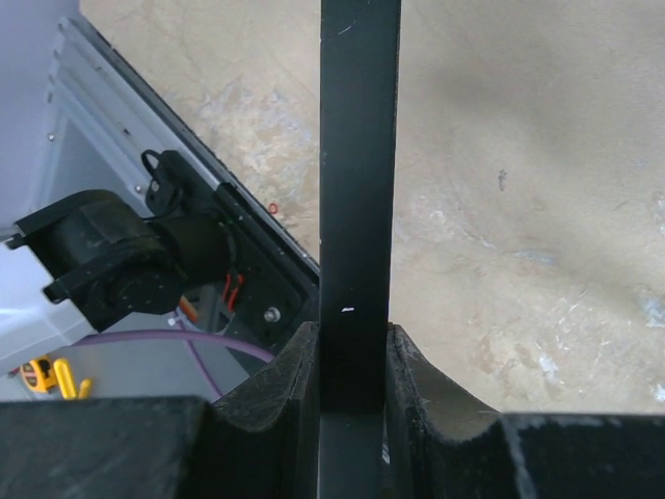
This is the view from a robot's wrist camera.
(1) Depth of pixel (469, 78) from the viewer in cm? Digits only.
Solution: 26.6
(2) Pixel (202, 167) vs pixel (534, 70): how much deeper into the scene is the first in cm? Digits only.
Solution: 17.0
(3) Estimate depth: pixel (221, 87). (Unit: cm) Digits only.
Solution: 38.1
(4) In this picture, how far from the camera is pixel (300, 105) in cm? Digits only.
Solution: 33.9
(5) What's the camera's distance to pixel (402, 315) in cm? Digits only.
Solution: 32.4
